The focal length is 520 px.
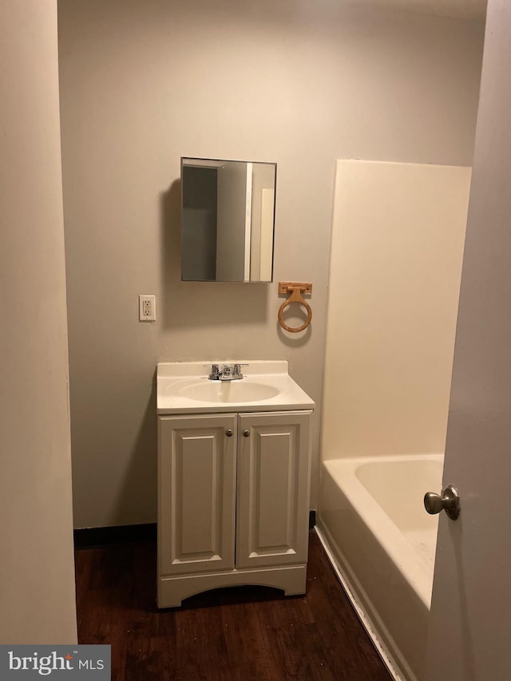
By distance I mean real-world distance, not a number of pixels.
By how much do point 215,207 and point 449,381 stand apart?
56.4 inches

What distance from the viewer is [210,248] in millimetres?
2270

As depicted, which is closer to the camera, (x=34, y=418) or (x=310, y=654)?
(x=34, y=418)

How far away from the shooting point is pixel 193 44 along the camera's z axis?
2189 mm

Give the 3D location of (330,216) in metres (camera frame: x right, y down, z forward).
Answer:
(0.35, -0.58, 2.43)

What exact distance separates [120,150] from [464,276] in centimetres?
172

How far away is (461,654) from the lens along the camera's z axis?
0.97 meters

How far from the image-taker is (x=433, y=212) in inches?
97.1

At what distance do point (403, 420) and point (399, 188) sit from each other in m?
1.14

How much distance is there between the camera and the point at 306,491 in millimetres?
2102

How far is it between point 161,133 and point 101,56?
1.23ft

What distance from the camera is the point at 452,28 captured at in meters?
2.38

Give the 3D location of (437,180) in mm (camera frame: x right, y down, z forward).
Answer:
(865, -761, 2449)

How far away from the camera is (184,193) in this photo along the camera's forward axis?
220 cm

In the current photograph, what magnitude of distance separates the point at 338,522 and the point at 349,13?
7.52 ft

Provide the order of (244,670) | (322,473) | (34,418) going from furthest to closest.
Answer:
1. (322,473)
2. (244,670)
3. (34,418)

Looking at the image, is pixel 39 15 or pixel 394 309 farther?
pixel 394 309

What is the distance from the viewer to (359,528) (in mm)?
2115

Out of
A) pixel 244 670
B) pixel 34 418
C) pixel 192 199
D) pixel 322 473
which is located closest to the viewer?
pixel 34 418

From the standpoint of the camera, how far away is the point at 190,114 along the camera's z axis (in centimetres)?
224

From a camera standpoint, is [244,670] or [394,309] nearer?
[244,670]

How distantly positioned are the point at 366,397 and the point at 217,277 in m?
0.96

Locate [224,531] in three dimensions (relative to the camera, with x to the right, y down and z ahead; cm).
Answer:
(-12, 76, 207)
